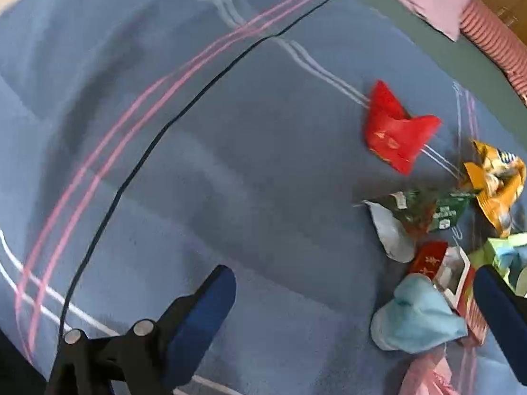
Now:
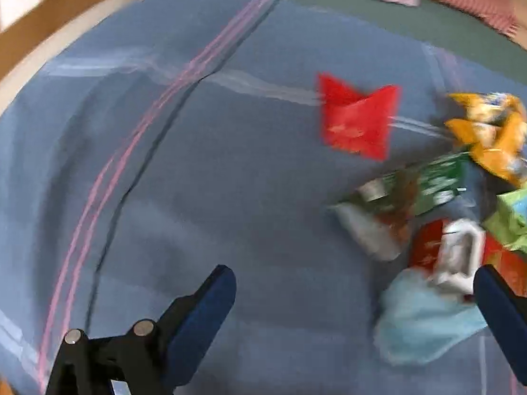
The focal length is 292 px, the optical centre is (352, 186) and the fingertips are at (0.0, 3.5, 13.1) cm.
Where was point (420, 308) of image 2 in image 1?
[423, 306]
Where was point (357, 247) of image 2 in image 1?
[377, 243]
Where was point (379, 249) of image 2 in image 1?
[396, 250]
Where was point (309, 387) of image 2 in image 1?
[306, 353]
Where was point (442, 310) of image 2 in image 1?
[442, 311]
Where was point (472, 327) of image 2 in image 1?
[459, 332]
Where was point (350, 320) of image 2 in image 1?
[357, 303]
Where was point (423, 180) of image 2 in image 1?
[437, 205]
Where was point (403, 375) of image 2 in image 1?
[393, 360]
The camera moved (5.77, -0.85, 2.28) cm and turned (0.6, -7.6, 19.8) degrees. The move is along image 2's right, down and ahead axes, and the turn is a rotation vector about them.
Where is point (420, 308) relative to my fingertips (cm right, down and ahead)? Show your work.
Match in image 1: (423, 306)
Lens distortion: large, but it has little effect on this depth
Corrected for the turn = (423, 306) rotated by (-0.6, 7.6, -19.8) degrees = (505, 276)
Parallax in x = 505 - 420 = 85 px
Pixels from centre = 505 - 352 = 153 px
Depth = (focal length * move right - pixels from centre * move ahead) / parallax = (292 * 5.77 - 153 * 2.28) / 85 = (1684.84 - 348.84) / 85 = 1336 / 85 = 15.7 cm
Right of the camera ~ 4.0 cm
Down from the camera ~ 7.1 cm
From the fingertips = (right, down, depth) - fingertips = (4.0, 7.1, 15.7) - (0.0, 3.5, 13.1) = (4.0, 3.6, 2.6) cm
Between the fingers? no
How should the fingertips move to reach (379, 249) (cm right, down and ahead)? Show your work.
Match in image 1: (396, 250)
Lens distortion: small
Corrected for the turn = (396, 250) rotated by (-0.6, 7.6, -19.8) degrees = (457, 229)
Parallax in x = 457 - 379 = 78 px
Pixels from centre = 457 - 352 = 105 px
Depth = (focal length * move right - pixels from centre * move ahead) / parallax = (292 * 5.77 - 105 * 2.28) / 78 = (1684.84 - 239.4) / 78 = 1445.44 / 78 = 18.5 cm
Right of the camera = (x - centre x) * depth / focal length = (379 - 352) * 18.5 / 292 = 1.7 cm
Down from the camera = (y - centre y) * depth / focal length = (249 - 186) * 18.5 / 292 = 4.0 cm
From the fingertips = (right, down, depth) - fingertips = (1.7, 4.0, 18.5) - (0.0, 3.5, 13.1) = (1.7, 0.5, 5.4) cm
Between the fingers? no
